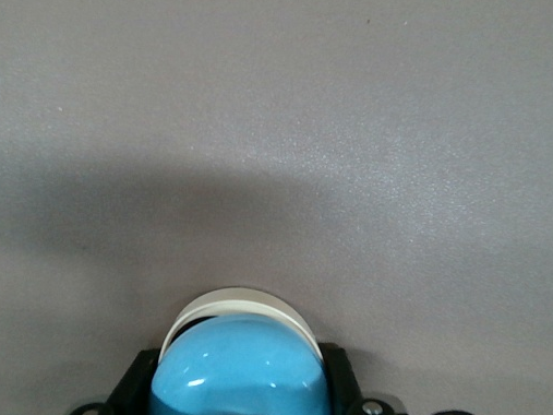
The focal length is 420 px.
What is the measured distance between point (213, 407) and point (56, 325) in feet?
0.237

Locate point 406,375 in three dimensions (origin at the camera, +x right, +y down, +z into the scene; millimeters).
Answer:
(47, 60, 152)

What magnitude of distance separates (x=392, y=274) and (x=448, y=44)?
8.3 cm

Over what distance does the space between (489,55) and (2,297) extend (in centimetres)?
19.3

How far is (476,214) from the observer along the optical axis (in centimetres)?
15.1

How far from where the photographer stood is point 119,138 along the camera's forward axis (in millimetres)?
147

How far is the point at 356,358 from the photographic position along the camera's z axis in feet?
0.495

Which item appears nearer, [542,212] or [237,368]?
[237,368]

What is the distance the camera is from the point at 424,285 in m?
0.151

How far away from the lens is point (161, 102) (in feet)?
0.482

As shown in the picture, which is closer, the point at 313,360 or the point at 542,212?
the point at 313,360

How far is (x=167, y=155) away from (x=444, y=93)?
0.327 feet

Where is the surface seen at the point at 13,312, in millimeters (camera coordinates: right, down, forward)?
(-94, 38, 148)

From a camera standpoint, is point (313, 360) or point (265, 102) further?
point (265, 102)

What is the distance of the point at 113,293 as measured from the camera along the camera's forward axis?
0.486ft

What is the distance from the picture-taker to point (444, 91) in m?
0.149

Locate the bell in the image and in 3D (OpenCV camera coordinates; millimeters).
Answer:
[240, 392], at (-10, 50, 113)

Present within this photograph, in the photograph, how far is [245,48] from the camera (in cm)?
14.7
